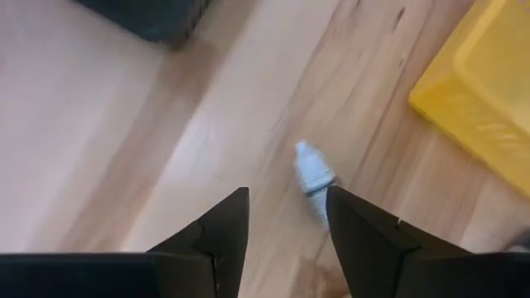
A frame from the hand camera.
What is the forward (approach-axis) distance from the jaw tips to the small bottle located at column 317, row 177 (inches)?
1.5
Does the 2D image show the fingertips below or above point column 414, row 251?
above
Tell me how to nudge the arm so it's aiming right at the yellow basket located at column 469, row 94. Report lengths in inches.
3.0 to the right, 1.6 up
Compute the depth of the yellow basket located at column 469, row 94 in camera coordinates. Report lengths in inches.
4.4
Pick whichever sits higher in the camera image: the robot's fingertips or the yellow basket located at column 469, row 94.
the yellow basket located at column 469, row 94
